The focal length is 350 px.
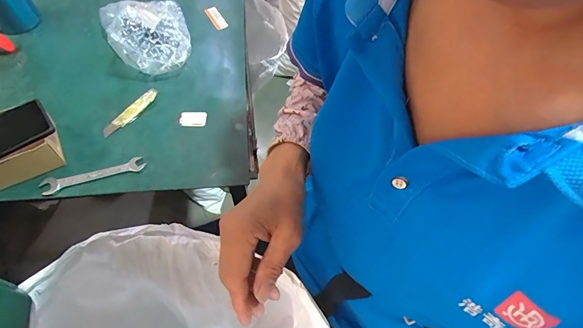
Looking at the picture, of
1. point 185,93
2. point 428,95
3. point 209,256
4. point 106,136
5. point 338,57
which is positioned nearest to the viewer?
point 428,95

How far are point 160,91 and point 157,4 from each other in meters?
0.214

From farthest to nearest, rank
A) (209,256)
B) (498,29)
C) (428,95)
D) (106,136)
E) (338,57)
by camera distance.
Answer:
1. (106,136)
2. (209,256)
3. (338,57)
4. (428,95)
5. (498,29)

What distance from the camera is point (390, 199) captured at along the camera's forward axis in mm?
255

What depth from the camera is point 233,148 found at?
1.832 feet

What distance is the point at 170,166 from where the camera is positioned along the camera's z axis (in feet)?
1.751

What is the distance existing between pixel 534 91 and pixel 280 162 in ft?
0.754

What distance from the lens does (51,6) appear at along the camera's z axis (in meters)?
0.760

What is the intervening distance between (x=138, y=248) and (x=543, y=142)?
427 mm

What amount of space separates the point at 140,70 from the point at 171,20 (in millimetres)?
123

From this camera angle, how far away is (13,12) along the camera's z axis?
2.275ft

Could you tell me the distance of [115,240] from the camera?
42.7 centimetres

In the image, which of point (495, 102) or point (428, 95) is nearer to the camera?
point (495, 102)

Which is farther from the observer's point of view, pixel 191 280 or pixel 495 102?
pixel 191 280

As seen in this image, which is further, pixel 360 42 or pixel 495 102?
pixel 360 42

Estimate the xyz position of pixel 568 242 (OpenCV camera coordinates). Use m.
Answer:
(0.131, 0.037, 0.170)

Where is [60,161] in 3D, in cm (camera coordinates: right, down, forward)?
(-34.6, -0.4, 52.3)

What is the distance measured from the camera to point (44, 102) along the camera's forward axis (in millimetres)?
586

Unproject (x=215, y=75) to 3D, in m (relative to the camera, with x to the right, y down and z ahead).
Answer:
(-0.141, -0.164, 0.651)

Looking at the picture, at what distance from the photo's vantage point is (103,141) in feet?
1.843

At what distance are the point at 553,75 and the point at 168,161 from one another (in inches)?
19.42

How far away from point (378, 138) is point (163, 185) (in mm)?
369

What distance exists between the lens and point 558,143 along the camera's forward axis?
5.44 inches
